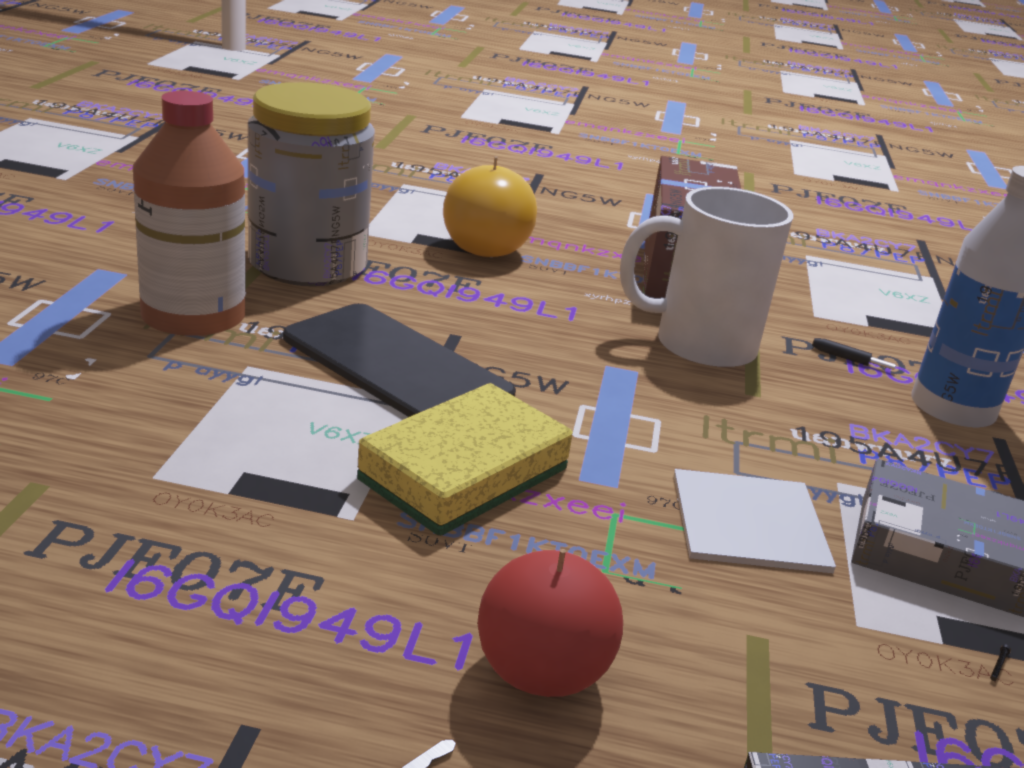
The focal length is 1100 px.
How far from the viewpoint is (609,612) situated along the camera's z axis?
451 millimetres

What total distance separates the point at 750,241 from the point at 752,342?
0.079 m

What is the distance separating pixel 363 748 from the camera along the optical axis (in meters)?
0.435

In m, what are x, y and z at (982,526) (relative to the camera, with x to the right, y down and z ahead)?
(0.245, 0.074, 0.573)

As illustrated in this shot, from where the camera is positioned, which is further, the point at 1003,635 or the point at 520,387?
the point at 520,387

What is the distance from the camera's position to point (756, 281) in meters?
0.729

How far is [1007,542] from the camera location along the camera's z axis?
563 mm

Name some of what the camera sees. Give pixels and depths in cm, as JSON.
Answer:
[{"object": "plug", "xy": [848, 353], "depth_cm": 78.4}, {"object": "sponge", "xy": [463, 457], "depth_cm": 57.5}]

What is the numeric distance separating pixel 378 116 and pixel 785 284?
0.497 meters

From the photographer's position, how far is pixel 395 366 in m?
0.687

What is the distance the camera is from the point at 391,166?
1.035 metres

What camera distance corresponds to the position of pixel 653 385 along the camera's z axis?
28.44 inches

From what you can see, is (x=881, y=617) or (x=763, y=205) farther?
(x=763, y=205)

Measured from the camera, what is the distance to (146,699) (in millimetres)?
444

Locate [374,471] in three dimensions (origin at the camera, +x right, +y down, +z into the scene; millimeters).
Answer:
(-72, 46, 577)

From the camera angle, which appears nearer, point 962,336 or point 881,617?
point 881,617

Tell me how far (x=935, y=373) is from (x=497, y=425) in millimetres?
310

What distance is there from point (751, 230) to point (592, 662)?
0.358 meters
